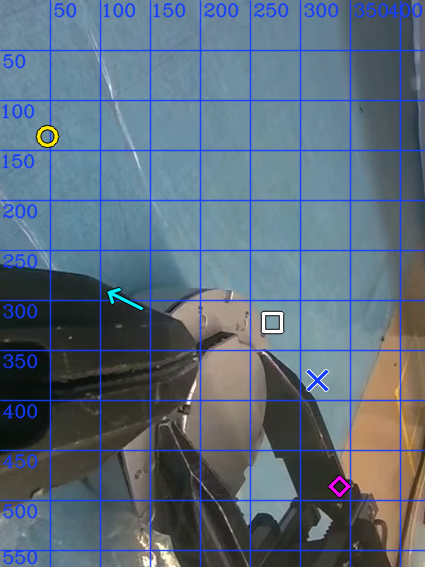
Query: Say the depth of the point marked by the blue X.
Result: Close to 13.7 inches.
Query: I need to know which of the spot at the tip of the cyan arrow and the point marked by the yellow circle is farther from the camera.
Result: My answer is the point marked by the yellow circle.
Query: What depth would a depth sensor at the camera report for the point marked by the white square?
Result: About 11.1 inches from the camera.
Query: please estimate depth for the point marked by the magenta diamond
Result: About 6.7 inches.
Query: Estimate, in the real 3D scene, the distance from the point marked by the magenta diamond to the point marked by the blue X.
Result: The distance is about 7.1 inches.
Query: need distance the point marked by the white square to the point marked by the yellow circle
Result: 7.1 inches or so.
